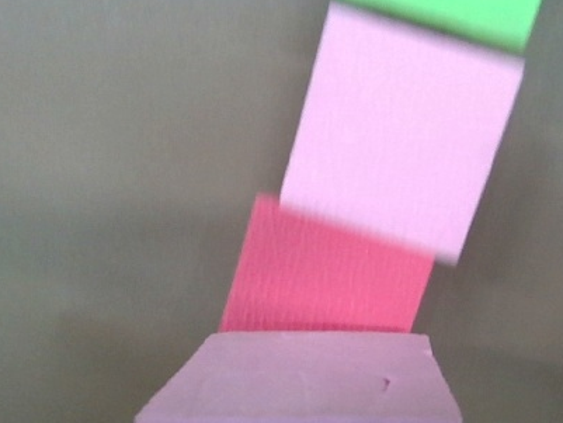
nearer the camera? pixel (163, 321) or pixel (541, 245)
Pixel (541, 245)
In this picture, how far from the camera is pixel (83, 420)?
27.3 cm
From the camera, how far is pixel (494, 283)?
22.0 cm
